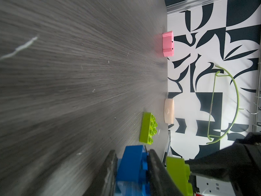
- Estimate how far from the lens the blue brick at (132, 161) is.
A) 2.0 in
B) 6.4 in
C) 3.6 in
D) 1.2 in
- C) 3.6 in
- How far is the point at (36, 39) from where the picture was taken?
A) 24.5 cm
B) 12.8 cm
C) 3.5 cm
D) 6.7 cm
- D) 6.7 cm
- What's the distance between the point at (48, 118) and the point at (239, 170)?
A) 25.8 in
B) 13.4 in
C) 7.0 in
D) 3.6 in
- C) 7.0 in
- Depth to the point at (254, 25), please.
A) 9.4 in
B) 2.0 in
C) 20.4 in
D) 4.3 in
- C) 20.4 in
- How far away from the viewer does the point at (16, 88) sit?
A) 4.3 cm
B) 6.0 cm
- B) 6.0 cm
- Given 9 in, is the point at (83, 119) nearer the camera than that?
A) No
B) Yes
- B) Yes
